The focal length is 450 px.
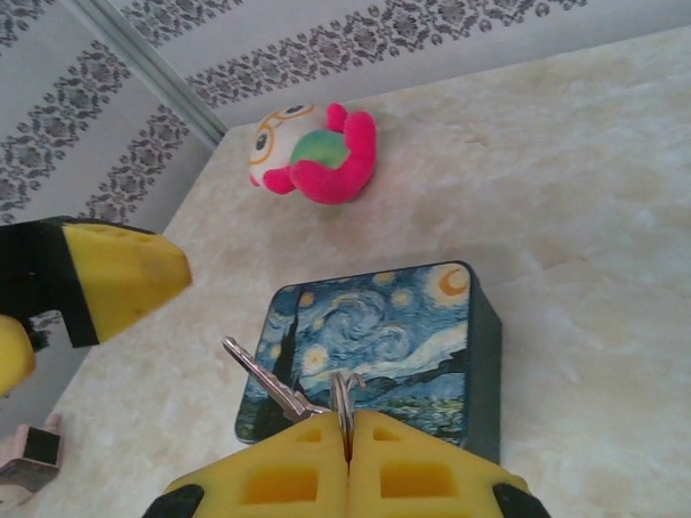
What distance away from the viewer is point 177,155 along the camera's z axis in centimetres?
82.7

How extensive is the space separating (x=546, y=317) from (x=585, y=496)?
11.9 cm

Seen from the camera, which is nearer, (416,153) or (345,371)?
(345,371)

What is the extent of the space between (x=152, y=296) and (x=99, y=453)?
427mm

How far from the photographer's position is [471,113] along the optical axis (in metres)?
0.49

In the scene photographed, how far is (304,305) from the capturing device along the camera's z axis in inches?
14.06

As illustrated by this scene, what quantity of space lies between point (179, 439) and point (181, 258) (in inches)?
13.25

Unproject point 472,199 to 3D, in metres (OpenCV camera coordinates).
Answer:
(0.120, -0.057, 0.426)

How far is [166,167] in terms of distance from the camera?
810mm

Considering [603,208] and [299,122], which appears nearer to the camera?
[603,208]

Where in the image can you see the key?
(274, 385)

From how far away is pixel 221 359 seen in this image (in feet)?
1.61

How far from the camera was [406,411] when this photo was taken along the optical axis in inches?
10.35

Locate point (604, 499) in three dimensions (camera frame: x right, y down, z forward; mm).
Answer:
(147, 137, 251)

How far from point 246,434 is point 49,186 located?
564 mm

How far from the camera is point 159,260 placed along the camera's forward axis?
19.4 centimetres

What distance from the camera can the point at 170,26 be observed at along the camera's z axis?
0.69m

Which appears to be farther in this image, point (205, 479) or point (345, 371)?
point (345, 371)
